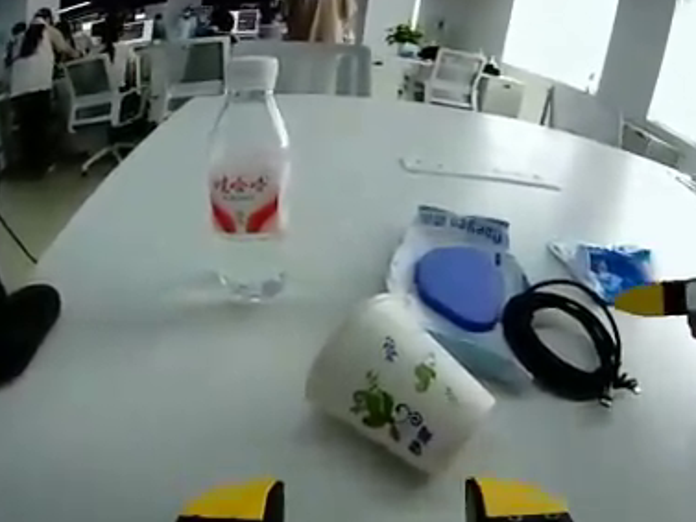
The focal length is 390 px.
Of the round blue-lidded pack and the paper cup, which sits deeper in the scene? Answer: The round blue-lidded pack
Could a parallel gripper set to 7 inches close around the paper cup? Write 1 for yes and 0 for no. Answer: 1
